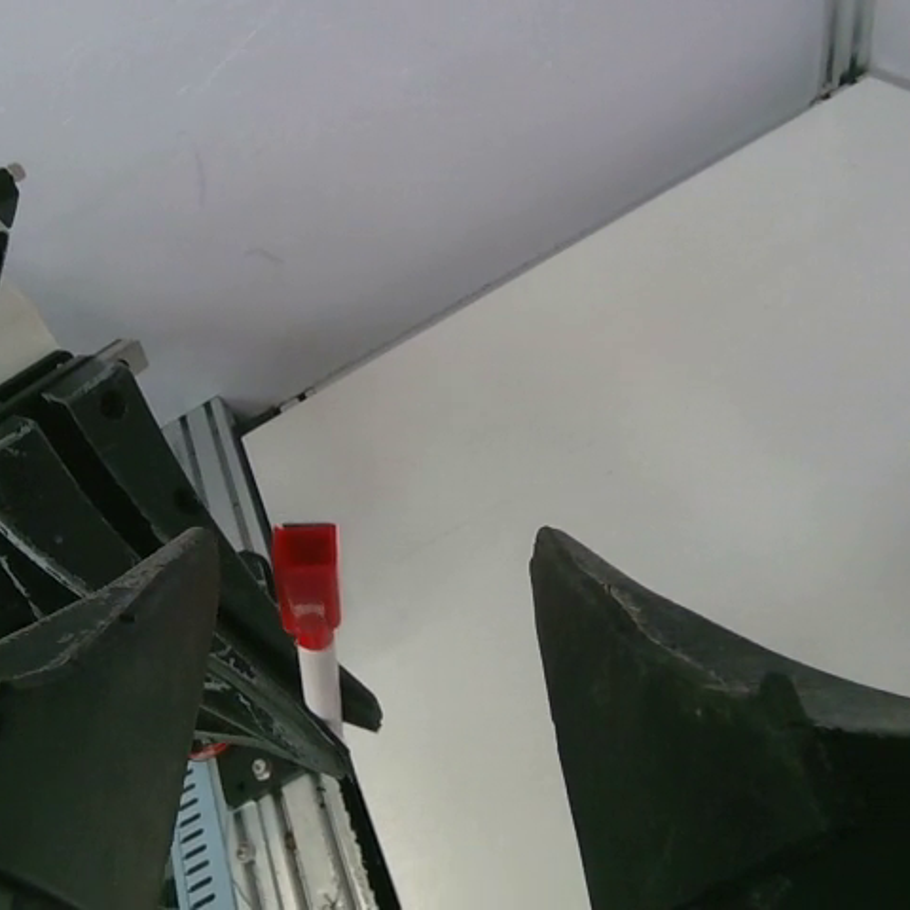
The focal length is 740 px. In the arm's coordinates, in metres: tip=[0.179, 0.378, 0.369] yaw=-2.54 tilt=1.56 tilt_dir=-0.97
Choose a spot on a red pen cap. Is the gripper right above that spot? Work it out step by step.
Red pen cap: at (304, 548)
Where the gripper would land: (618, 851)
Offset right in the picture ~ -0.014 m
Offset up in the picture ~ 0.000 m
Picture right, in the arm's axes = (cos(yaw), sin(yaw)) = (cos(-2.54), sin(-2.54)) = (-0.824, -0.566)
Picture up, in the arm's axes = (-sin(yaw), cos(yaw)) = (0.566, -0.824)
Move = offset right * picture right + offset up * picture up = -0.014 * (-0.824, -0.566) + 0.000 * (0.566, -0.824) = (0.012, 0.008) m
Target = tip + move = (0.179, 0.378) + (0.012, 0.008) = (0.191, 0.386) m
Distance to move = sqrt(0.012**2 + 0.008**2) = 0.014 m
Lined up (within 0.02 m)? 0.014 < 0.02, so yes
